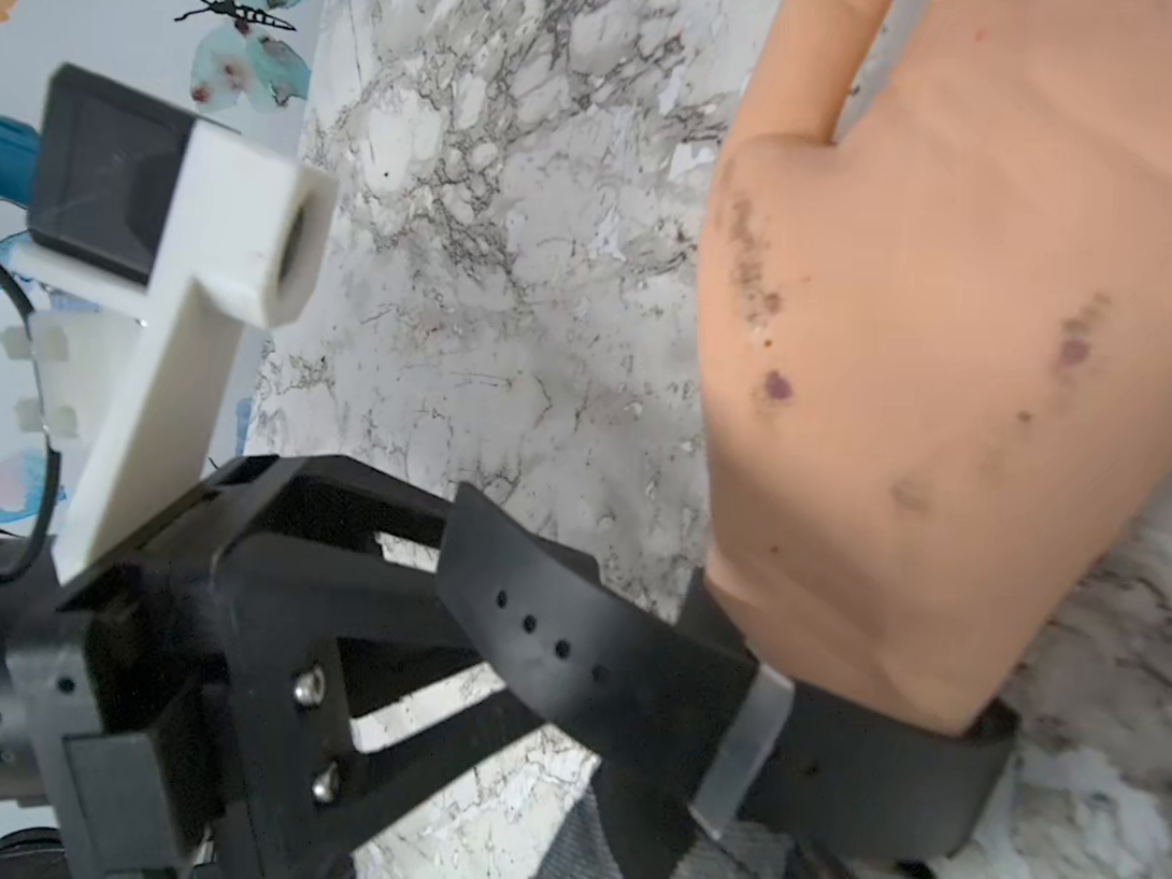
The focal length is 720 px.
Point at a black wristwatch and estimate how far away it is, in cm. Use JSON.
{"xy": [760, 749], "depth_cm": 10.3}
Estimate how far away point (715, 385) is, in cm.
12.5
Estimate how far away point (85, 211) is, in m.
0.130
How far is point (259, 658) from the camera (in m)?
0.131
